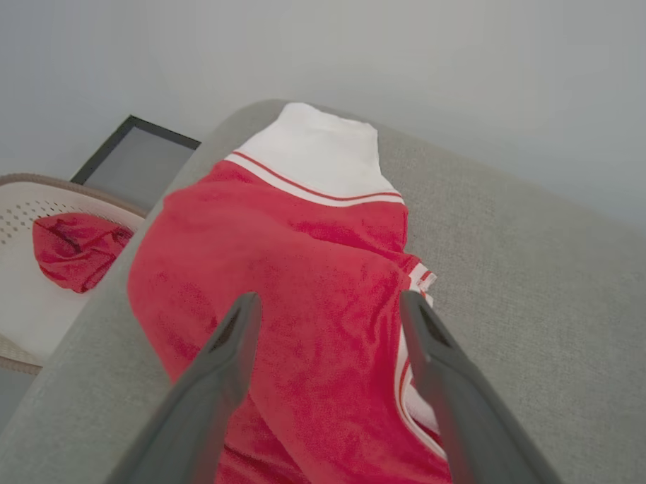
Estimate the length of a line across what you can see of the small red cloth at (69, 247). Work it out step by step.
Physical span: about 10.8 cm
Edges: (48, 278), (93, 214)
Span in pixels = sqrt((93 - 48)^2 + (278 - 214)^2) = 78 px
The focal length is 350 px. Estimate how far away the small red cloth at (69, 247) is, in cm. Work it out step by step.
Distance = focal length * physical span / span in pixels = 350 * 10.8 / 78 = 48.5 cm
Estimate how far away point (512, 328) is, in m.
0.268
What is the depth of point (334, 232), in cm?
26.8
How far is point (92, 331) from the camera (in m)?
0.238
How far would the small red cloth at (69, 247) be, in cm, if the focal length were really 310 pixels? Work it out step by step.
Distance = focal length * physical span / span in pixels = 310 * 10.8 / 78 = 42.9 cm
